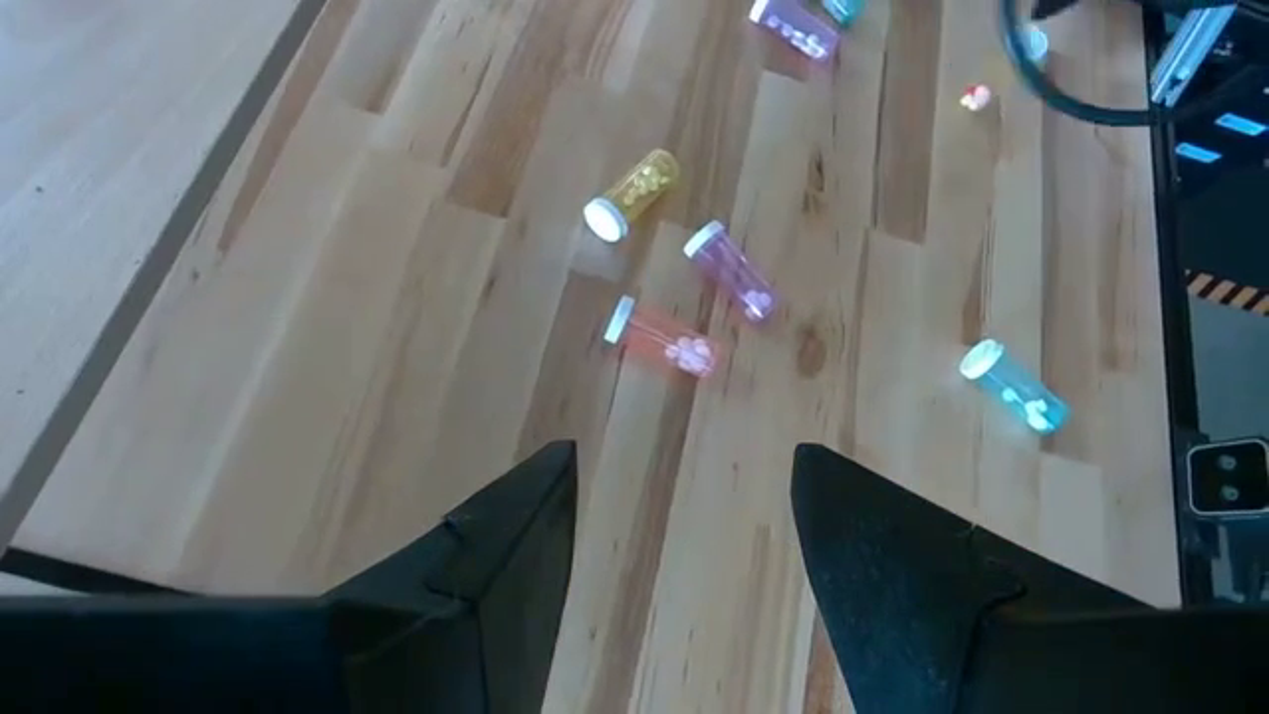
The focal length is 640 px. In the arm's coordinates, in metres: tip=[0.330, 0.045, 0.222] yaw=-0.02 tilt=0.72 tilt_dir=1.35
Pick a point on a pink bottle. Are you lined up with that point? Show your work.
Pink bottle: pixel (649, 334)
Spot straight below the gripper: (581, 558)
Offset right in the image ≈ 0.035 m
Offset up in the image ≈ 0.124 m
Image right, in the arm's axes = (cos(yaw), sin(yaw)) = (cos(-0.02), sin(-0.02)) = (1.000, -0.020)
Image up, in the arm's axes = (-sin(yaw), cos(yaw)) = (0.020, 1.000)
Move = offset right × image right + offset up × image up = 0.035 × (1.000, -0.020) + 0.124 × (0.020, 1.000) = (0.037, 0.123) m
Goal = tip + move = (0.330, 0.045) + (0.037, 0.123) = (0.367, 0.168) m
Distance to move = √(0.037² + 0.123²) = 0.128 m
Lined up (within 0.02 m)? 0.128 ≥ 0.02, so no
